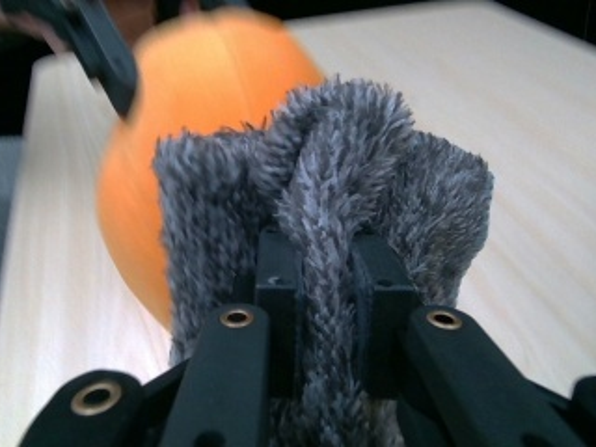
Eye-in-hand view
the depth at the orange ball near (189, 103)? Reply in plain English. Its depth is about 11.7 cm.
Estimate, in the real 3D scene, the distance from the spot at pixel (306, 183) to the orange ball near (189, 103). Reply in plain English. Straight line: 5.5 cm.
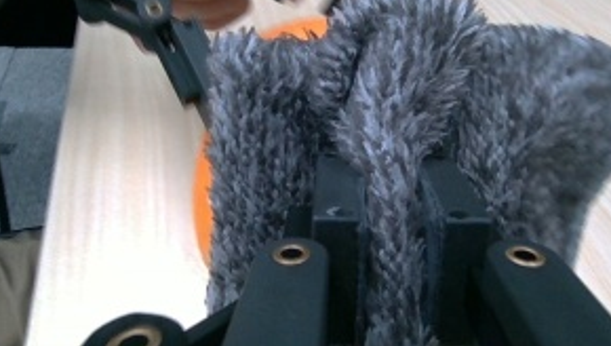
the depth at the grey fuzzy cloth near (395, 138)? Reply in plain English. Its depth is about 8.2 cm.
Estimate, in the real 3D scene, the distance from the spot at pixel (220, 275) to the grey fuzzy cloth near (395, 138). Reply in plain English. Straight line: 4.4 cm.
